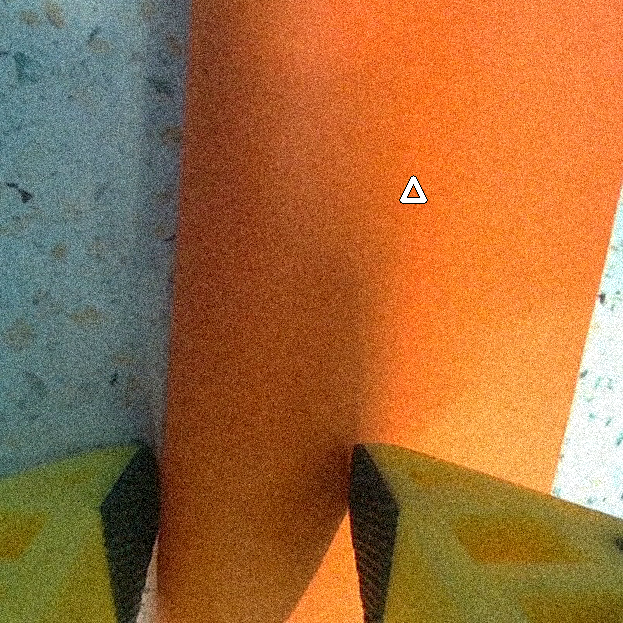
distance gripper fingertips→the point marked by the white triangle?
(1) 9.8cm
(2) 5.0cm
(2)
